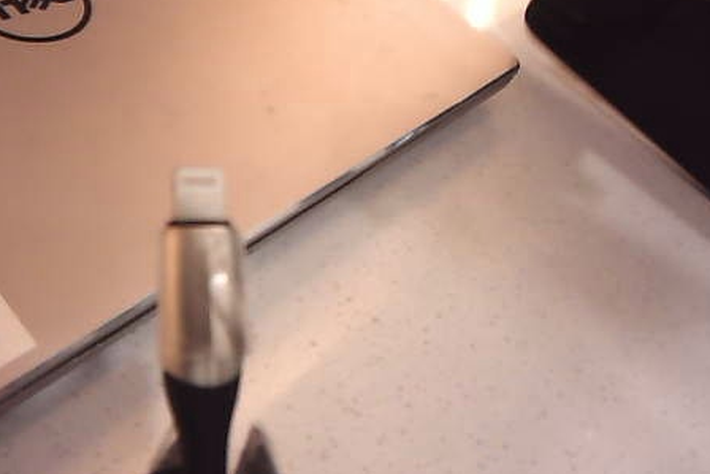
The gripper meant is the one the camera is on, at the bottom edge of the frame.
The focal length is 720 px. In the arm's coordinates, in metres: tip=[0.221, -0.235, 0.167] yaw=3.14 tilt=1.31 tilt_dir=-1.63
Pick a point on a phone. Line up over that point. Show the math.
Phone: at (671, 48)
Spot straight below the gripper: below the picture
Offset right in the picture ≈ 0.181 m
Offset up in the picture ≈ 0.213 m
Picture right, in the arm's axes = (cos(yaw), sin(yaw)) = (cos(3.14), sin(3.14)) = (-1.000, 0.002)
Picture up, in the arm's axes = (-sin(yaw), cos(yaw)) = (-0.002, -1.000)
Move = offset right · picture right + offset up · picture up = 0.181 · (-1.000, 0.002) + 0.213 · (-0.002, -1.000) = (-0.181, -0.213) m
Target = tip + move = (0.221, -0.235) + (-0.181, -0.213) = (0.040, -0.448) m
Distance to move = √((-0.181)² + (-0.213)²) = 0.280 m
Lined up to begin with (within 0.02 m)? 0.280 ≥ 0.02, so no
